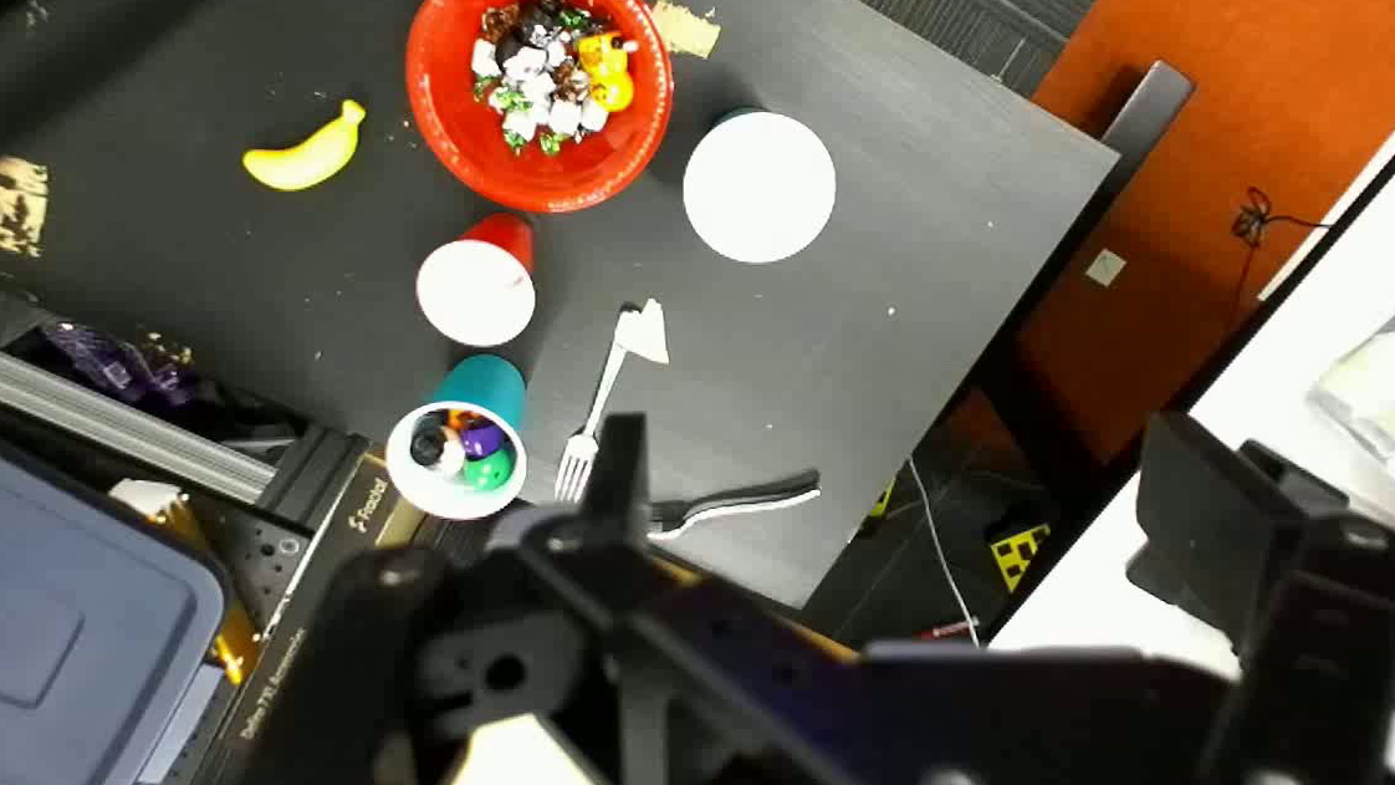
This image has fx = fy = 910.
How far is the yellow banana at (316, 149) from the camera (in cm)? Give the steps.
Real span ≈ 8.5 cm
Edge pixels: (257, 181), (358, 128)
Span in pixels = √((358 − 257)² + (181 − 128)²) = 114 px
Distance = focal length × real span ÷ span in pixels = 910 × 8.5 ÷ 114 = 67.9 cm
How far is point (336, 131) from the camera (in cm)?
65.0
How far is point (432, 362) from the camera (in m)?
0.754
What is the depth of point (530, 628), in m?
0.112
